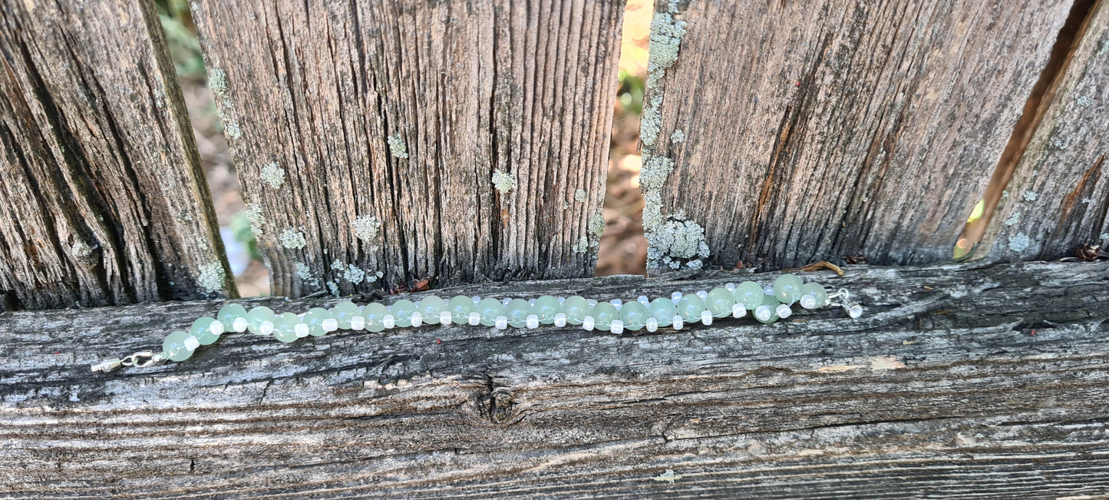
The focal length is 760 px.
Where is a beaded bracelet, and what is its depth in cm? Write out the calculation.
Location: (503, 312)
Edge pixels: (92, 368), (846, 296)
Size in pixels = √((846 − 92)² + (368 − 296)²) = 757 px
Real size ≈ 19.0 cm
Depth = focal length × real size ÷ size in pixels = 760 × 19.0 ÷ 757 = 19.1 cm
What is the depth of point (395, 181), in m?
0.189
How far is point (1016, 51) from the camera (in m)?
0.178
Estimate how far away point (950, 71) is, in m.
0.180
